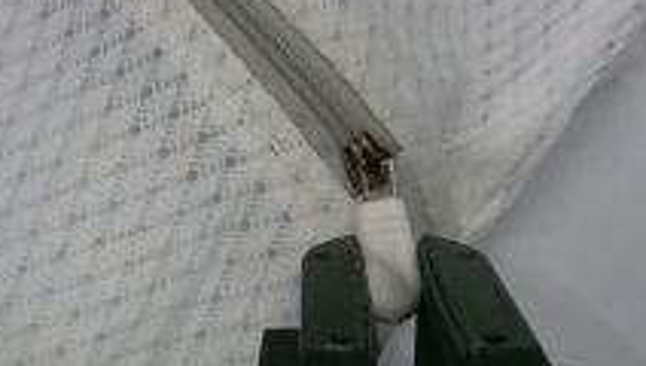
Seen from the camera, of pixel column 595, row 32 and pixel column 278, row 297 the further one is pixel column 595, row 32.
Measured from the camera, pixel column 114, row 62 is 15 cm away.
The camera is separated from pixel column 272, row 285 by 12 cm.
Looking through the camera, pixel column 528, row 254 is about 14 cm away.
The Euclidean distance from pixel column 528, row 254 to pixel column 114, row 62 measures 10 cm.
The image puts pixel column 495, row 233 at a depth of 14 cm.
